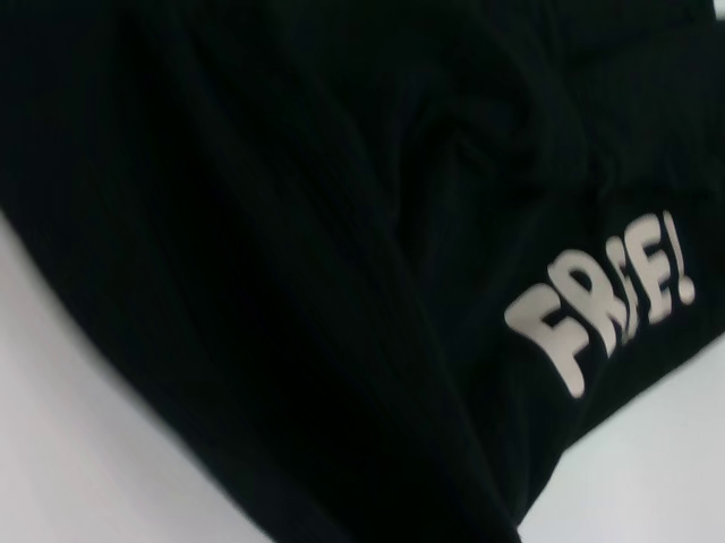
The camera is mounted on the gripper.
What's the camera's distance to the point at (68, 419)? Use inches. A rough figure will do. Approx. 8 in.
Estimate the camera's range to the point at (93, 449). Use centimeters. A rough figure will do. Approx. 19 cm.
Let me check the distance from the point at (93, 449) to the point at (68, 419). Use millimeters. Approx. 11 mm.
